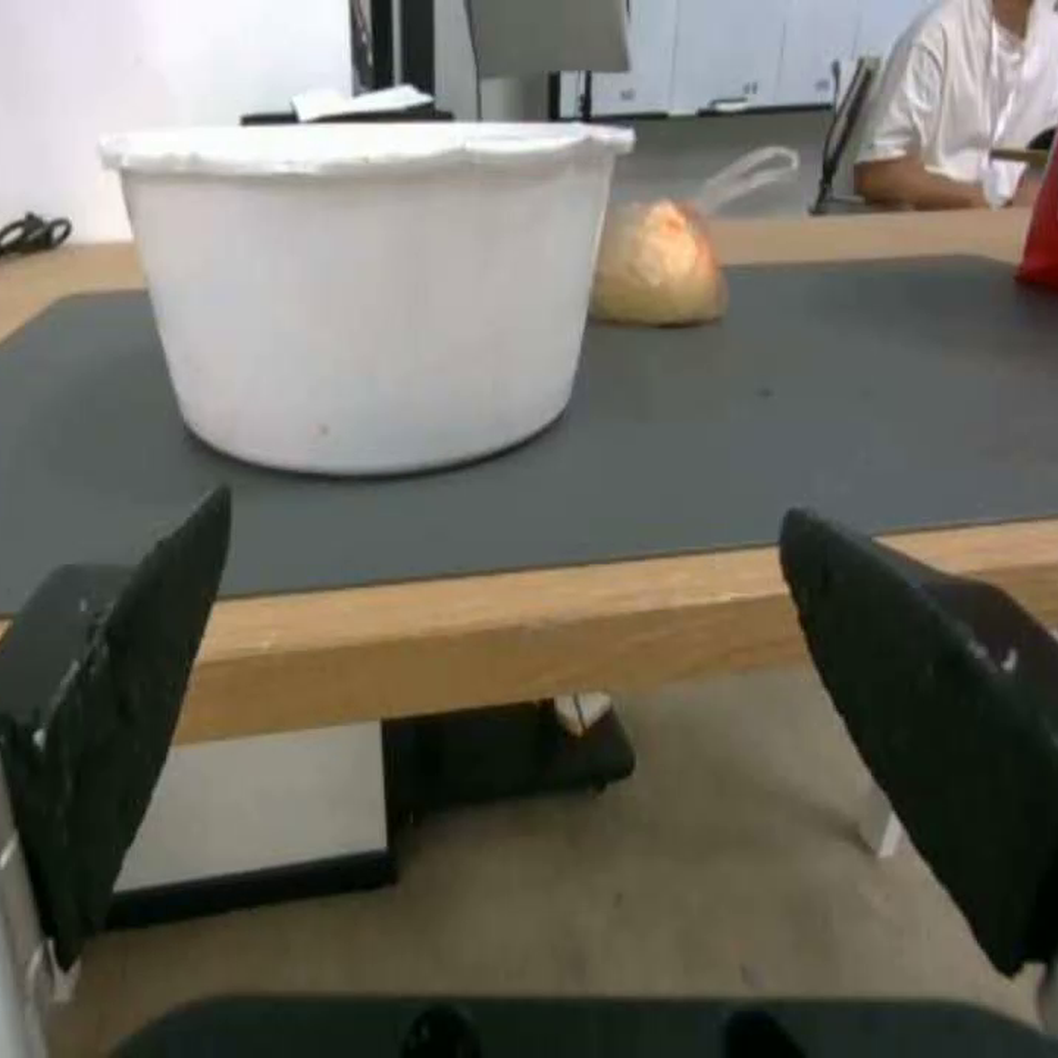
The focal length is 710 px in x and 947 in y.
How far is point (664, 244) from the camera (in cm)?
44.9
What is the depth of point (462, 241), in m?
0.26
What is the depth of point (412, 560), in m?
0.26
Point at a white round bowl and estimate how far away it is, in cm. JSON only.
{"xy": [368, 287], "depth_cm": 25.7}
